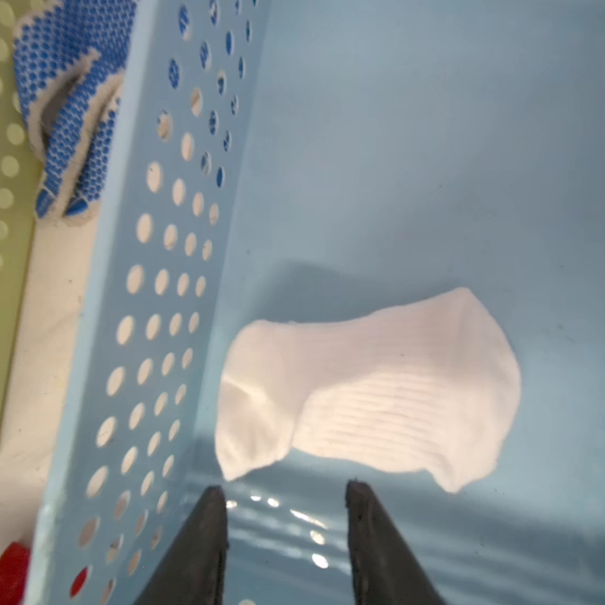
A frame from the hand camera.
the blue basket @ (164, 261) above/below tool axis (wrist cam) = 42 mm up
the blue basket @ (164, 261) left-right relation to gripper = Left
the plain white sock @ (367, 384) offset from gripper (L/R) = 34 mm to the right
